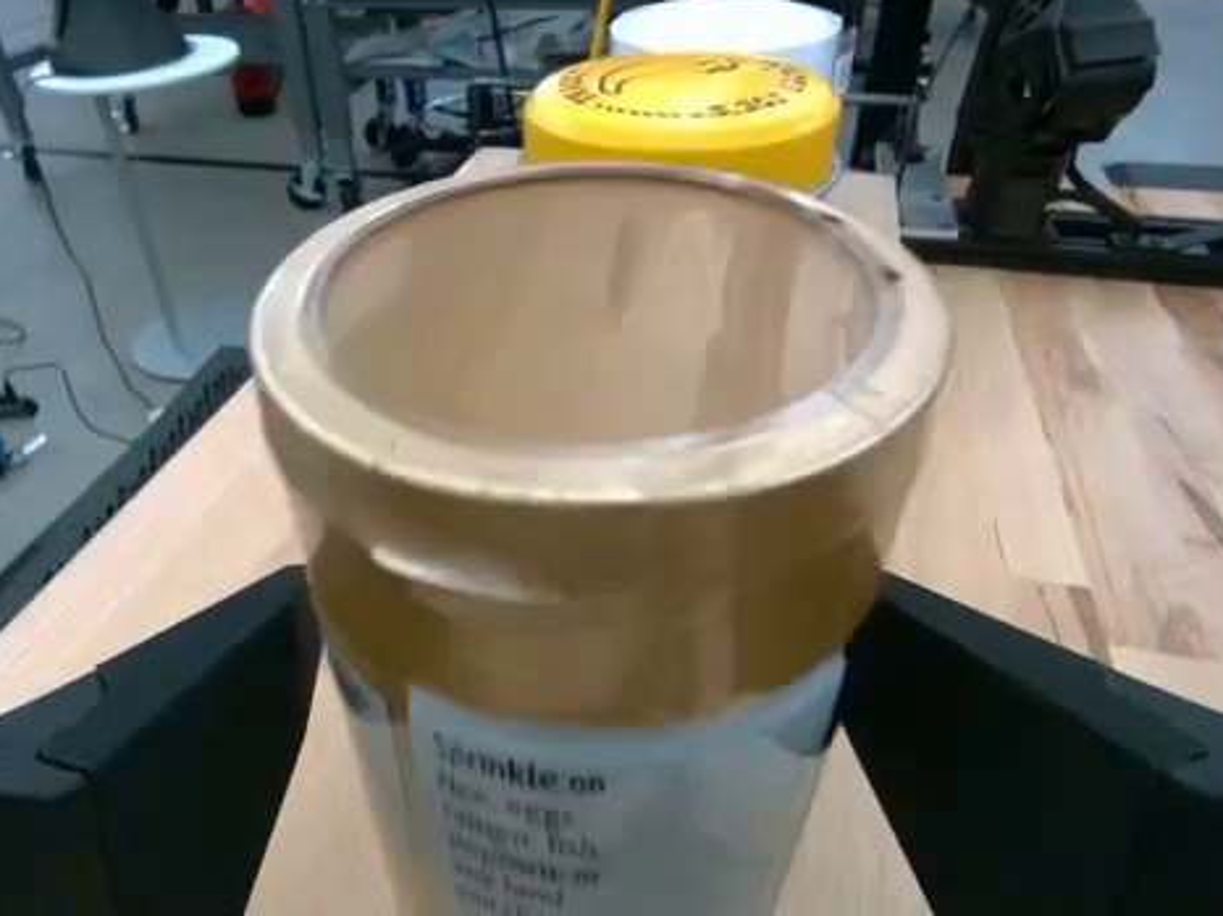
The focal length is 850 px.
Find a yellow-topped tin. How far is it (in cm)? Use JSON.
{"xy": [709, 111], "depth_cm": 12.9}
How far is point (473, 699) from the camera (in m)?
0.074
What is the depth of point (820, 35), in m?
0.160
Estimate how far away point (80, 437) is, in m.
1.828
